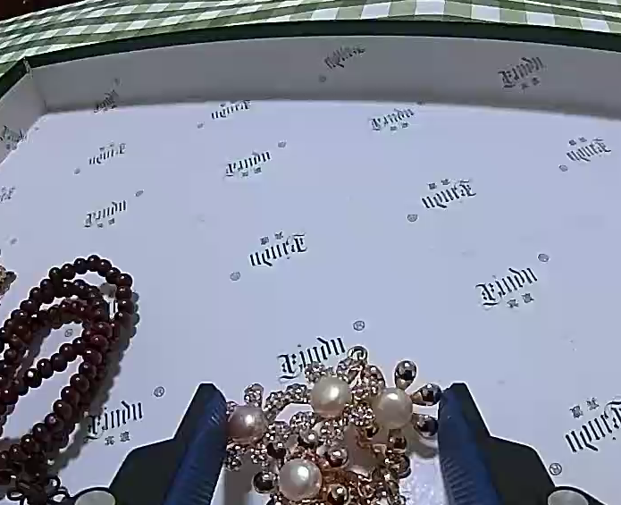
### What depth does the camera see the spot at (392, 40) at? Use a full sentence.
The spot at (392, 40) is at a depth of 20.5 cm.

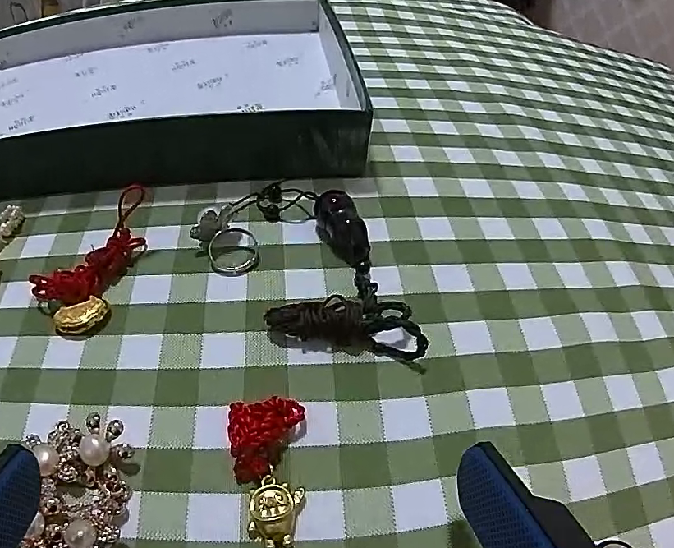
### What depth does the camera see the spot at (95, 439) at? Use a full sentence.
The spot at (95, 439) is at a depth of 12.6 cm.

